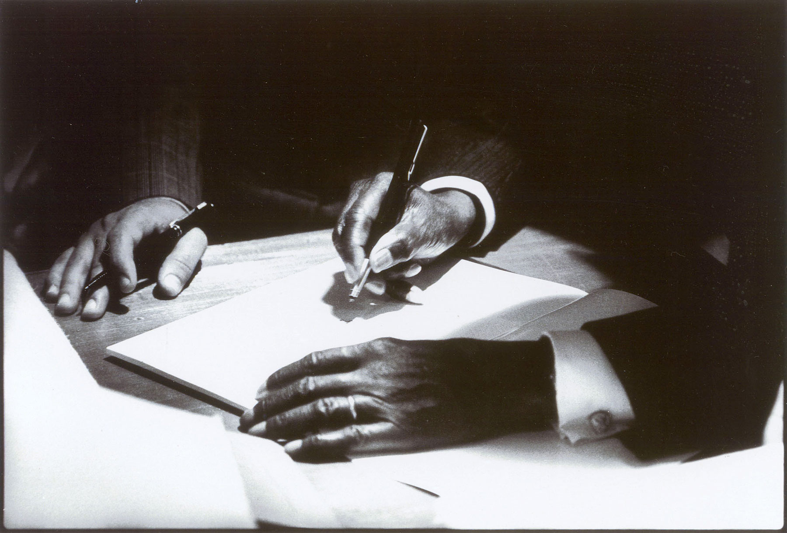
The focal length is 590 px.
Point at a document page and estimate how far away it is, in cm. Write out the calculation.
Position in the image: (332, 321)
Opposite edges: (112, 353), (584, 294)
Size in pixels = √((584 − 112)² + (353 − 294)²) = 476 px
Real size ≈ 29.4 cm
Distance from the camera = focal length × real size / size in pixels = 590 × 29.4 / 476 = 36.4 cm
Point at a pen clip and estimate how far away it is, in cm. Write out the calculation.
Position in the image: (416, 153)
Opposite edges: (408, 180), (426, 124)
Size in pixels = √((426 − 408)² + (180 − 124)²) = 59 px
Real size ≈ 4.5 cm
Distance from the camera = focal length × real size / size in pixels = 590 × 4.5 / 59 = 45.0 cm
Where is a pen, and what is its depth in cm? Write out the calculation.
Position in the image: (392, 199)
Opposite edges: (351, 300), (422, 123)
Size in pixels = √((422 − 351)² + (300 − 123)²) = 191 px
Real size ≈ 14.6 cm
Distance from the camera = focal length × real size / size in pixels = 590 × 14.6 / 191 = 45.1 cm
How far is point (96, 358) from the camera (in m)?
0.337
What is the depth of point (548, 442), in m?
0.293
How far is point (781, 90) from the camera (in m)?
0.357
